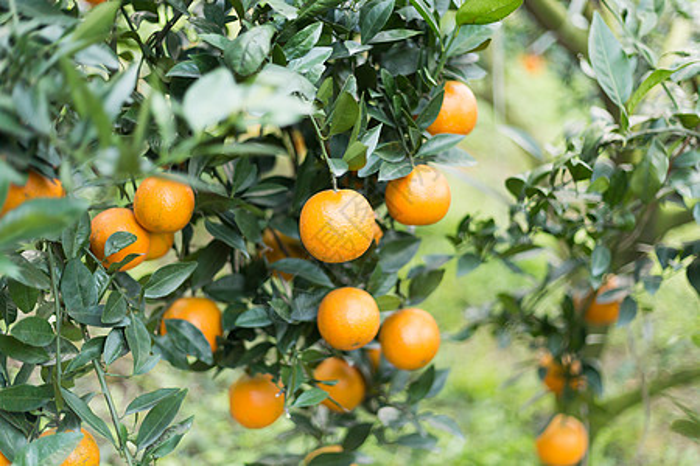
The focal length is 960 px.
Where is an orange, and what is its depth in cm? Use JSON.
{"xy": [336, 226], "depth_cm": 79.9}
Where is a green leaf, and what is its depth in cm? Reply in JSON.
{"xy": [610, 62], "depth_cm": 92.4}
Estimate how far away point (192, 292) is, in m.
0.980
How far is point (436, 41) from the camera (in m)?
0.869
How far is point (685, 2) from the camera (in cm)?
113.2
